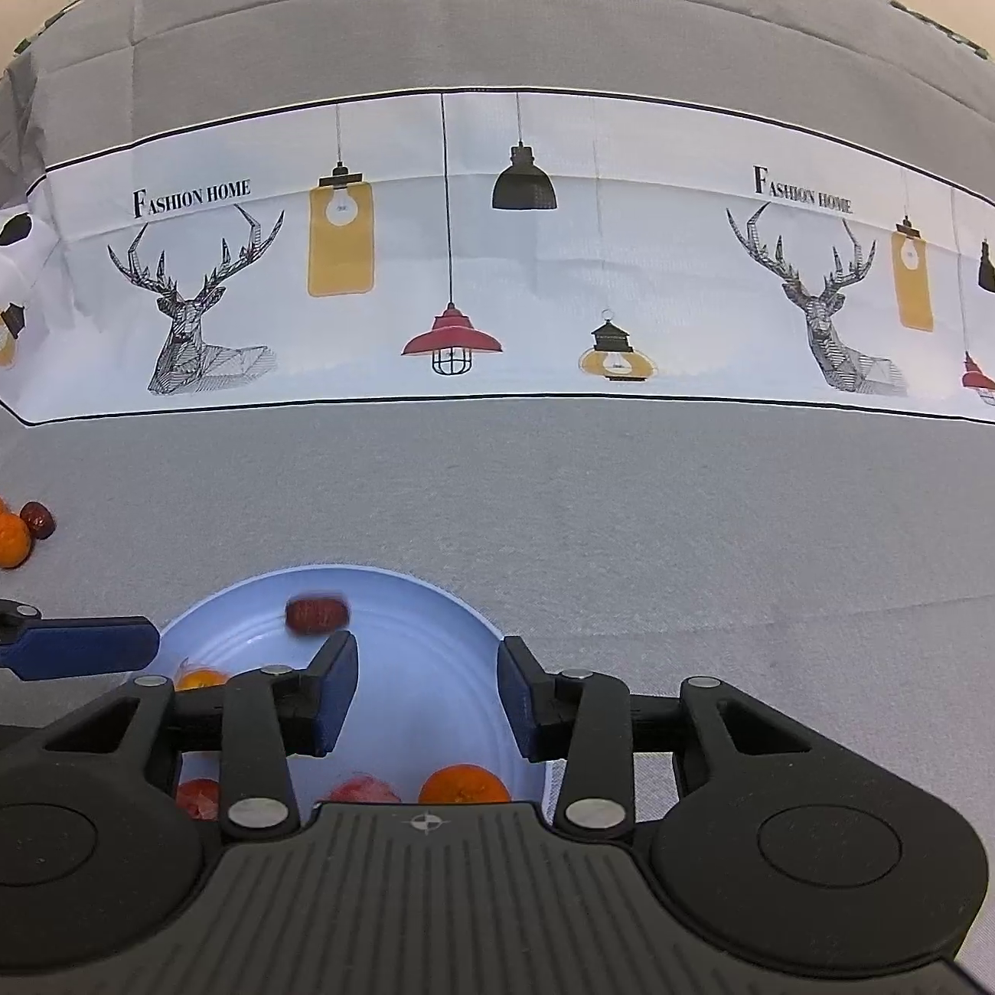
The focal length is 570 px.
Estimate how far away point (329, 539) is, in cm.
33.8
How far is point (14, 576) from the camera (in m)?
0.32
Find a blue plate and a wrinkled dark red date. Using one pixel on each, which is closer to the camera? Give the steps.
Blue plate: at (426, 709), depth ≈ 25.1 cm
Wrinkled dark red date: at (320, 613), depth ≈ 28.0 cm
Depths: 25.1 < 28.0
Closer to the camera: blue plate
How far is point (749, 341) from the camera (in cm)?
45.5
